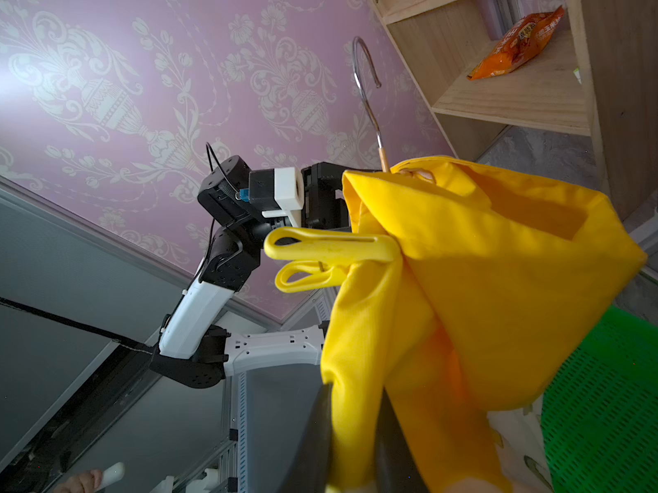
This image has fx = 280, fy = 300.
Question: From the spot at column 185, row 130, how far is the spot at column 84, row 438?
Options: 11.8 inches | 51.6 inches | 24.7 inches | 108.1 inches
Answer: 51.6 inches

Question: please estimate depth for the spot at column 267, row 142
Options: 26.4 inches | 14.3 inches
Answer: 26.4 inches

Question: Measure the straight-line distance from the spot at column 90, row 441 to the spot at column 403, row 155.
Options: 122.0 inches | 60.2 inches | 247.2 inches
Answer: 60.2 inches

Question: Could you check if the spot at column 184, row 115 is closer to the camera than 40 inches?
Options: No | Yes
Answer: Yes

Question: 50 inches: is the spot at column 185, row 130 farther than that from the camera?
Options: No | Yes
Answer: No

